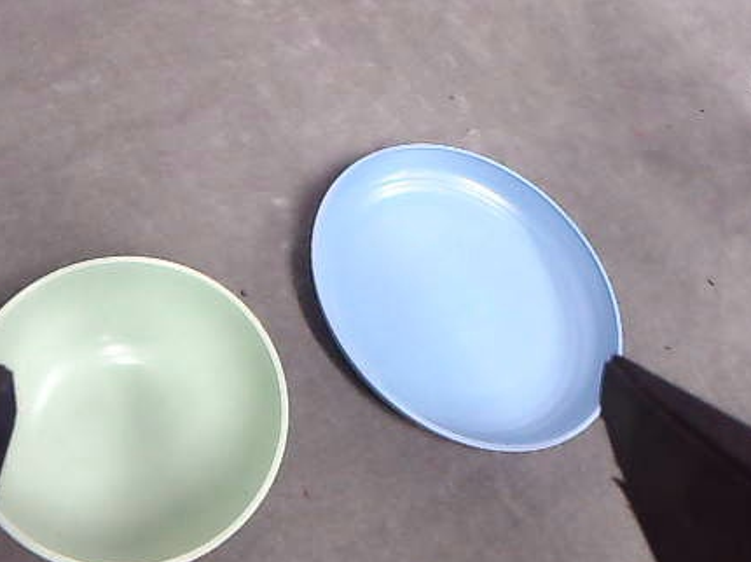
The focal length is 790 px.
Suppose the image is cut down the middle and the two halves trade places. Would the green bowl at 149,437 then sit in the right-hand half? Yes.
Would lifting the green bowl at 149,437 straight up in the picture leave it on the left side of the image? Yes.
